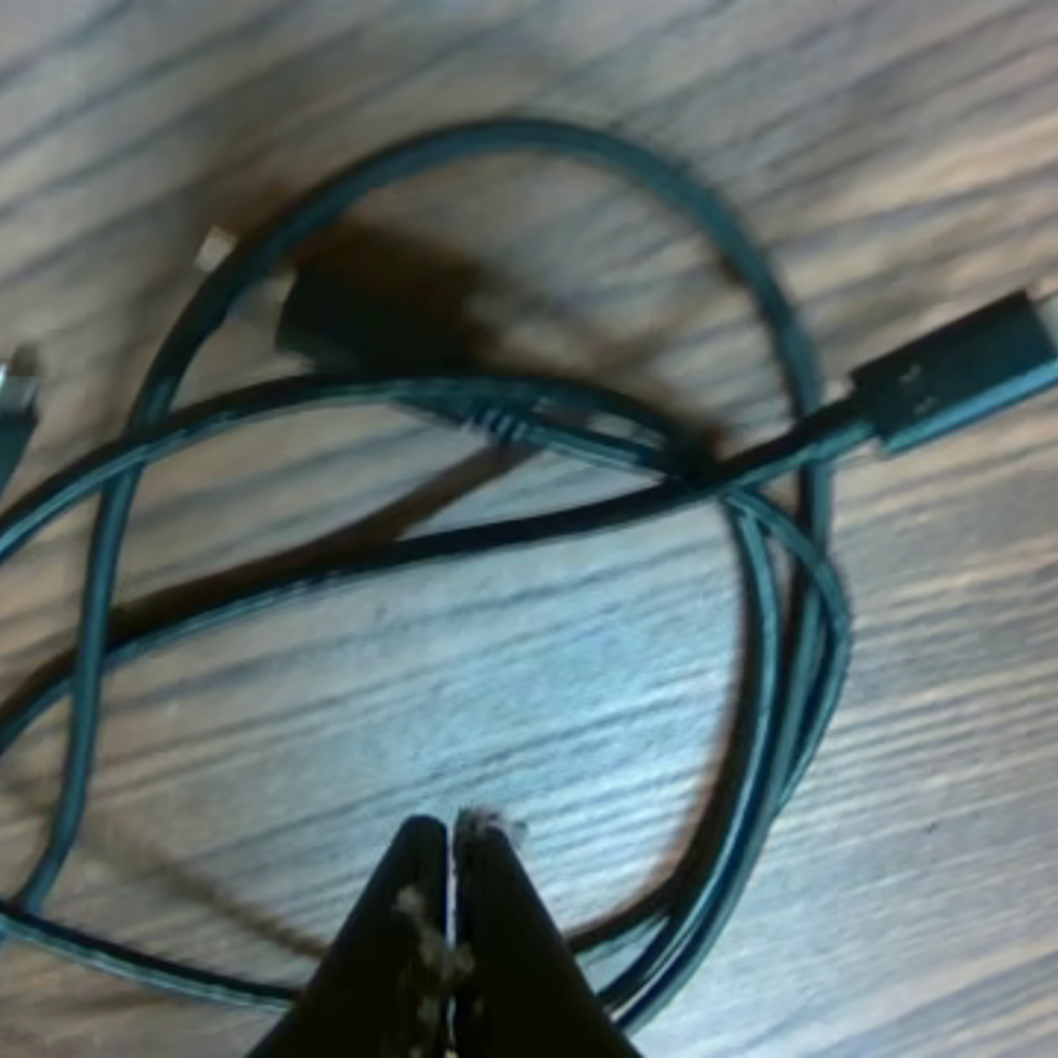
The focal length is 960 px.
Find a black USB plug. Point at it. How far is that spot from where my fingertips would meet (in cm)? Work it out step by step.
Where the fingertips would meet: pixel (454, 869), depth ≈ 9.5 cm
Black USB plug: pixel (994, 357), depth ≈ 11.0 cm
Forward = object depth - fingertip depth = 11.0 - 9.5 = 1.5 cm
Right of the fingertips ≈ 6.2 cm
Down from the fingertips ≈ -5.4 cm
Distance = sqrt(forward^2 + right^2 + down^2) = sqrt(1.5^2 + 6.2^2 + (-5.4)^2) = 8.4 cm
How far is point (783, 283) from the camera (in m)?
0.136
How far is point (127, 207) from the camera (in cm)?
12.7
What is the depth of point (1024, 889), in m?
0.190
